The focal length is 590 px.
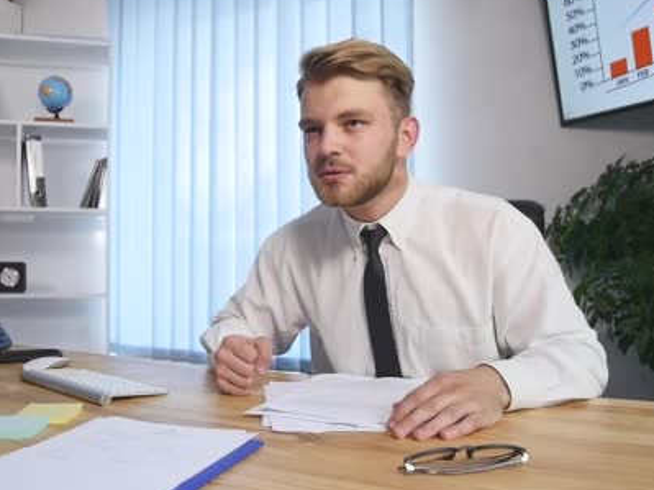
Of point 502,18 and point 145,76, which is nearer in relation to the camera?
point 502,18

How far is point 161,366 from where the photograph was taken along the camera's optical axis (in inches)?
44.3

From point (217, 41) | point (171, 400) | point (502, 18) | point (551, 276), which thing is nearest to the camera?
point (171, 400)

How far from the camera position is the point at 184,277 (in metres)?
3.06

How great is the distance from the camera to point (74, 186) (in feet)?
9.62

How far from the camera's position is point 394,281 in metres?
1.23

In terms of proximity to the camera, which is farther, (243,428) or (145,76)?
(145,76)

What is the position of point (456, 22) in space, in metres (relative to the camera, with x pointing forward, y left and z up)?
(2.62, -0.55, 0.95)

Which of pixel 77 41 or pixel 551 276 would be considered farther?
pixel 77 41

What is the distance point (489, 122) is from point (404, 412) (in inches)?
82.3

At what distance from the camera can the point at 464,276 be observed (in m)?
1.21

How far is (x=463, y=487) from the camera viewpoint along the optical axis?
1.69 feet

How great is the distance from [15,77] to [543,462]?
315cm

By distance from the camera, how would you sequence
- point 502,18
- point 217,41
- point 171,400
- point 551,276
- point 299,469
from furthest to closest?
point 217,41, point 502,18, point 551,276, point 171,400, point 299,469

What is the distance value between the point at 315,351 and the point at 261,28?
2.05 meters

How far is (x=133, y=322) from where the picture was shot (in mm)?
3197

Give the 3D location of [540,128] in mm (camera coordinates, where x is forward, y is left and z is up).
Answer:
(2456, -834, 459)

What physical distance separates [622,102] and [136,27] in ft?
8.03

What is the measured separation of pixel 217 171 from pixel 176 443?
247 centimetres

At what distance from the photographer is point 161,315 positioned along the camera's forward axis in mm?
3121

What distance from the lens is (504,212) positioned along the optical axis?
1.22 m

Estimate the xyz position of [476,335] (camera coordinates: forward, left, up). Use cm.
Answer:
(119, -29, -18)

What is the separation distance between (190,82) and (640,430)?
280cm
